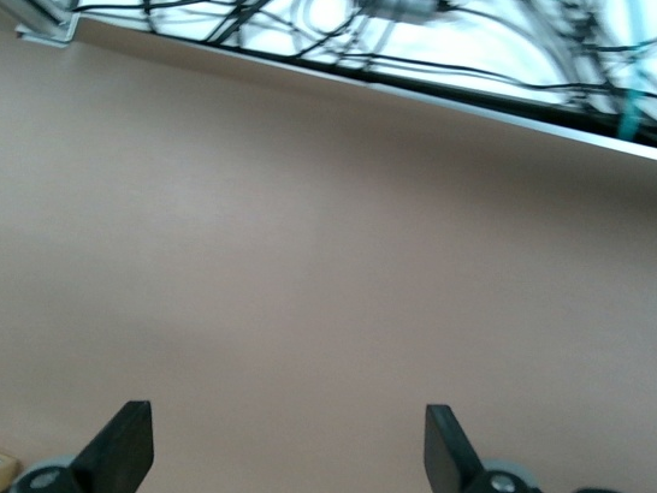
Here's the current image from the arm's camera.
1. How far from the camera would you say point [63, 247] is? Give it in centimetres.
about 58.0 cm
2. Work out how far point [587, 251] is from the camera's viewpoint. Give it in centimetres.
about 50.4 cm
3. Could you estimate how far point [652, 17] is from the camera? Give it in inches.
about 19.7 in
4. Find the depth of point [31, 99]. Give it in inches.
about 23.8 in
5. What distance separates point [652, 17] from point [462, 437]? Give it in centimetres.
about 57.1 cm
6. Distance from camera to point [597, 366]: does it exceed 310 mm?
yes
